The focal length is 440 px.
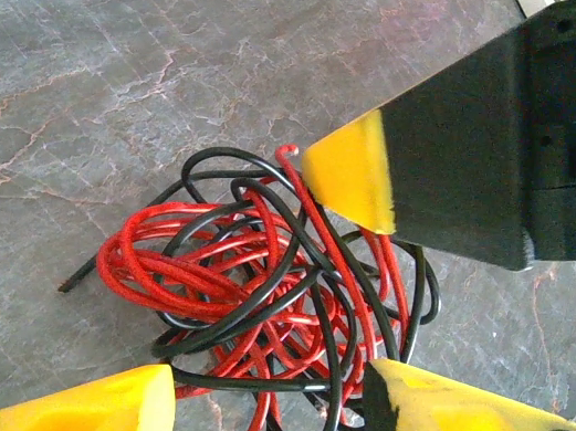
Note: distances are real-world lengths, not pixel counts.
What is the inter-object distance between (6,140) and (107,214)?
0.044 metres

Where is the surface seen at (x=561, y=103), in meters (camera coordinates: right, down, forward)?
(0.061, -0.025, 0.102)

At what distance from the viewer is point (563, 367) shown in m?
0.298

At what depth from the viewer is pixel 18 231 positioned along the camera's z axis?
143mm

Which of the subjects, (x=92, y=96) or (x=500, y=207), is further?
(x=92, y=96)

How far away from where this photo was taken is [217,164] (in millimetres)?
198

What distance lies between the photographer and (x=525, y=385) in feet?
0.884

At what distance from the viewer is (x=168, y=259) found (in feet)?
0.381

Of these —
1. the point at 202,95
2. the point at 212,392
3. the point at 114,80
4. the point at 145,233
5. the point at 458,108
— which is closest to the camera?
the point at 458,108

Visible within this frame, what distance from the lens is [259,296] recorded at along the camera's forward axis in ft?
0.367

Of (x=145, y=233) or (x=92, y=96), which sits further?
(x=92, y=96)

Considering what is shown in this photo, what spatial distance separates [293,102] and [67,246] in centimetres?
14.1

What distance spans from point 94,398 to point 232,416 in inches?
4.05

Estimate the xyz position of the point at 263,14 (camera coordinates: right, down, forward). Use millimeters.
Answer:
(-14, -115, 250)

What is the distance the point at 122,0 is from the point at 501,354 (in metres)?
0.284

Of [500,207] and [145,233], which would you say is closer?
[500,207]

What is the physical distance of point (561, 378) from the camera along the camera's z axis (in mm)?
292

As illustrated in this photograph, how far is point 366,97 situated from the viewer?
27.8 centimetres

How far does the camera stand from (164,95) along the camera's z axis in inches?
7.64

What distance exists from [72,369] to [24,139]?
8.5 cm

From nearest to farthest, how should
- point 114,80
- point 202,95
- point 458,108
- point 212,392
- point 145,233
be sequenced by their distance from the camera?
point 458,108 < point 145,233 < point 212,392 < point 114,80 < point 202,95

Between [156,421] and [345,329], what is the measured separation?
0.092m

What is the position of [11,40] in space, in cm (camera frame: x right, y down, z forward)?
(-10.8, -6.9, 16.3)
